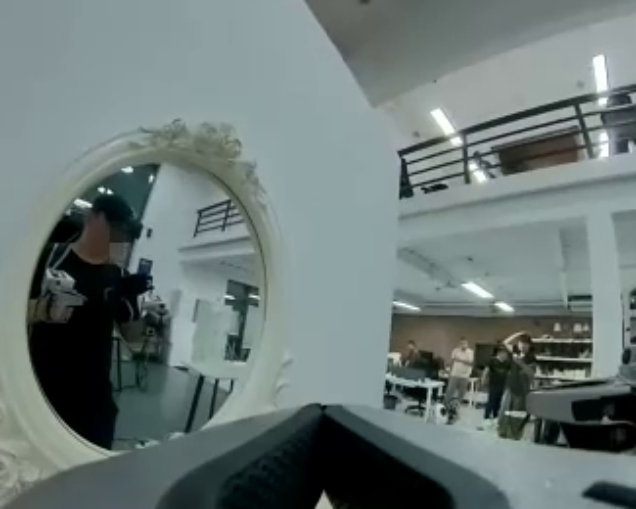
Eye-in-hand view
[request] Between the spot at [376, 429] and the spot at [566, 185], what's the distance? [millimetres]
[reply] 2995 millimetres
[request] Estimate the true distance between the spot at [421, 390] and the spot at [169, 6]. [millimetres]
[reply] 6238 millimetres
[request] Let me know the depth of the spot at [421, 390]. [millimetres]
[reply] 5292 millimetres
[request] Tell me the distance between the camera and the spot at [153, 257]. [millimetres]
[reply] 508 millimetres
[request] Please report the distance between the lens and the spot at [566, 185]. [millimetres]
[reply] 2086 millimetres
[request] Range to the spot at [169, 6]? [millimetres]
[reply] 509 millimetres
